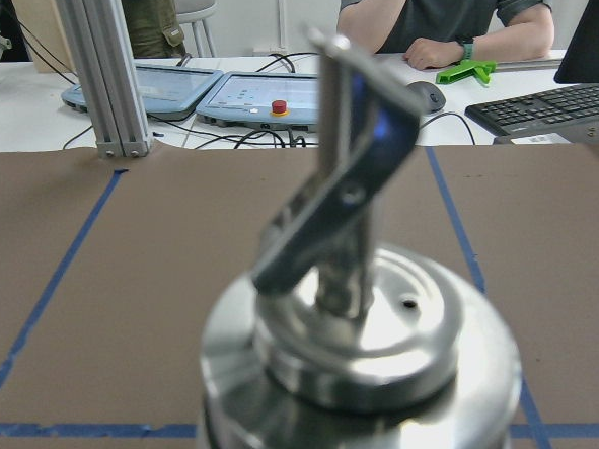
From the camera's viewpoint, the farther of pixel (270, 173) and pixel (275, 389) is pixel (270, 173).
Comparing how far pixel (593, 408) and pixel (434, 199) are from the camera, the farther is pixel (434, 199).
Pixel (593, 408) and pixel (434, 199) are 26.9 centimetres apart.
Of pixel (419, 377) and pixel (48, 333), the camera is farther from pixel (48, 333).
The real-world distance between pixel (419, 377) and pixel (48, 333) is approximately 35.1 centimetres.
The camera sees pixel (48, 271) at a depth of 45.3 centimetres.
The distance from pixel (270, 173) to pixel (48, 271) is 27.2 centimetres.
